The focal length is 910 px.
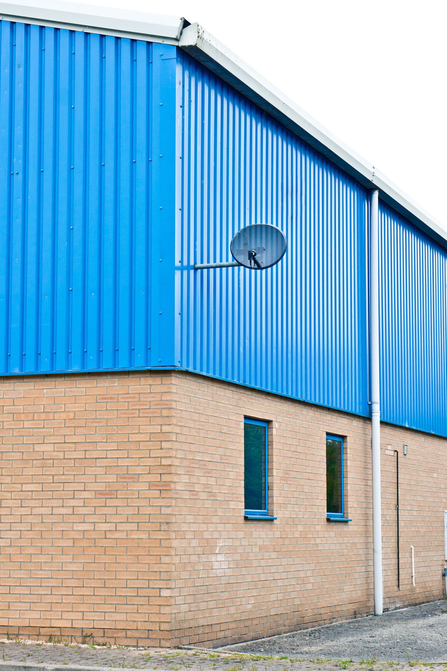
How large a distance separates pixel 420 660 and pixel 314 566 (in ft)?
12.8

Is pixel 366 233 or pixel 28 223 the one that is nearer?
pixel 28 223

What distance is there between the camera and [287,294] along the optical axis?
47.2 feet

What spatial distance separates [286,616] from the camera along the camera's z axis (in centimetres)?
1334

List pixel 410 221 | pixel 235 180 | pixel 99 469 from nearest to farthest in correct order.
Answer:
pixel 99 469 → pixel 235 180 → pixel 410 221

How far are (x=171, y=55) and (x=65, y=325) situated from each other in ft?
12.3

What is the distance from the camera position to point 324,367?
1543 cm

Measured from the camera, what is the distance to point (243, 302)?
1305 cm

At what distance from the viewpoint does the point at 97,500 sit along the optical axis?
437 inches

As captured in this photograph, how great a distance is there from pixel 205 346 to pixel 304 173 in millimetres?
4827

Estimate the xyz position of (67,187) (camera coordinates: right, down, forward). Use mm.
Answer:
(-2047, -1943, 11922)

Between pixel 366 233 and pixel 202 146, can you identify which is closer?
pixel 202 146

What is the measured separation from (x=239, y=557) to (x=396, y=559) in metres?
6.33

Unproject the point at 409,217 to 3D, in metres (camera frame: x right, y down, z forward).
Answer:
(4.00, -2.54, 19.47)

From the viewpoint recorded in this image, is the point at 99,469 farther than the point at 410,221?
No

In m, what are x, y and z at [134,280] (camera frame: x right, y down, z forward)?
(-1.13, -0.69, 11.45)

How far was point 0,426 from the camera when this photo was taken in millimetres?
11742

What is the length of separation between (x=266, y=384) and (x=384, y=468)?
5098mm

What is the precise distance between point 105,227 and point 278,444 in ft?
14.2

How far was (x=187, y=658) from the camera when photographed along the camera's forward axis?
32.6 ft

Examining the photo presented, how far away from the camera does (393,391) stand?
18.1m

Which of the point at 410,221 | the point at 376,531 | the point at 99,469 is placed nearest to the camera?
the point at 99,469

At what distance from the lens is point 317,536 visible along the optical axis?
577 inches
